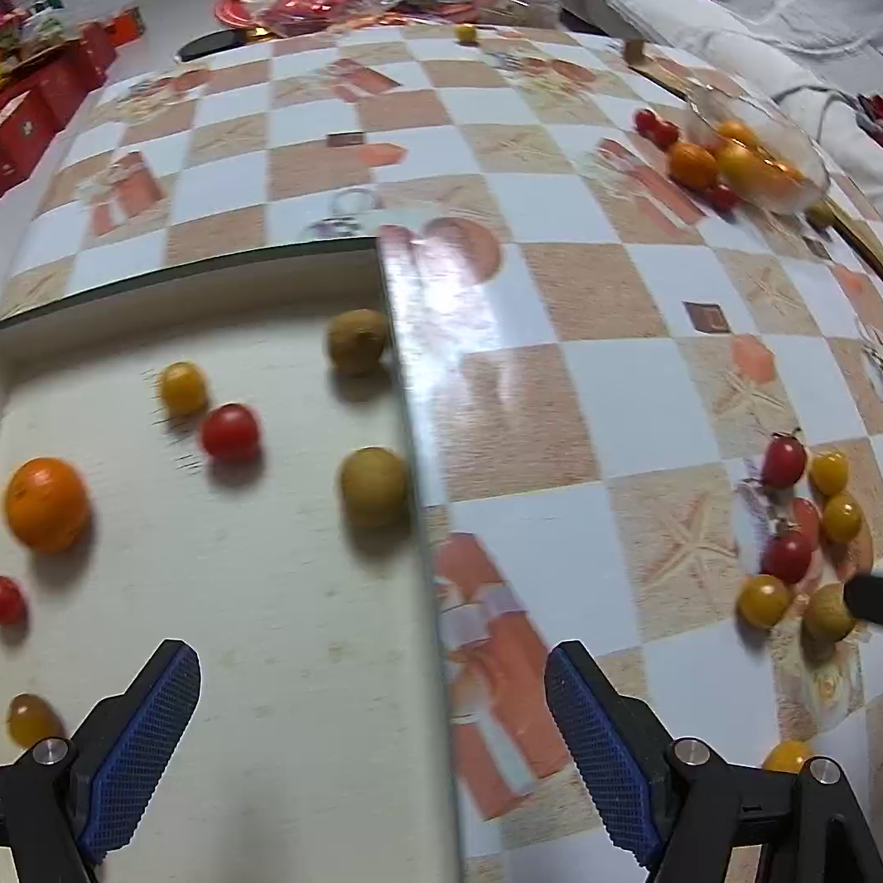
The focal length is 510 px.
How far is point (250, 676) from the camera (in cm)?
16.9
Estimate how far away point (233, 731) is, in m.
0.163
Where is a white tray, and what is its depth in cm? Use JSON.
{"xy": [291, 863], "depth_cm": 14.7}
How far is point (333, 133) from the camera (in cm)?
27.6
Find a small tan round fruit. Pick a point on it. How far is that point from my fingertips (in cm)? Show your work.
Where the fingertips would meet: pixel (371, 640), depth ≈ 13.1 cm
Small tan round fruit: pixel (373, 475), depth ≈ 16.7 cm
Ahead = object depth - fingertip depth = 16.7 - 13.1 = 3.6 cm
Right of the fingertips ≈ 0.1 cm
Down from the fingertips ≈ -4.5 cm
Straight-line distance = √(ahead² + right² + down²) = √(3.6² + 0.1² + (-4.5)²) = 5.8 cm
